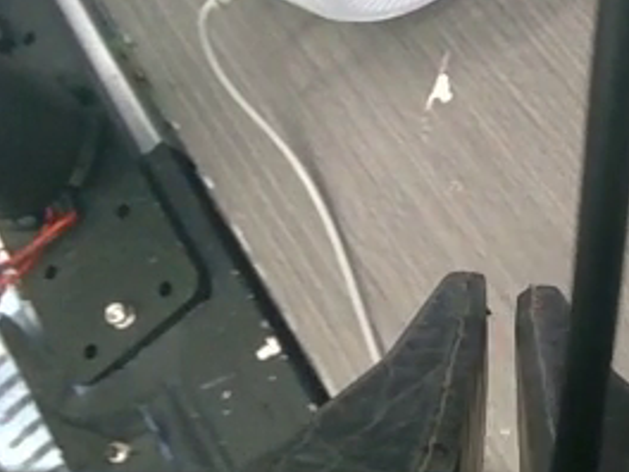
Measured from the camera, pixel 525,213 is 36.4 centimeters away.
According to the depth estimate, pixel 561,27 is 37.0 centimeters from the camera.
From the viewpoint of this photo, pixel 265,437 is 39.6 centimeters away.
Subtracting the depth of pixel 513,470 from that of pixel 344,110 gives 6.0 centimeters.
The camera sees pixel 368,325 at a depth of 38.3 centimeters.
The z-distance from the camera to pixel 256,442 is 39.8 centimeters.
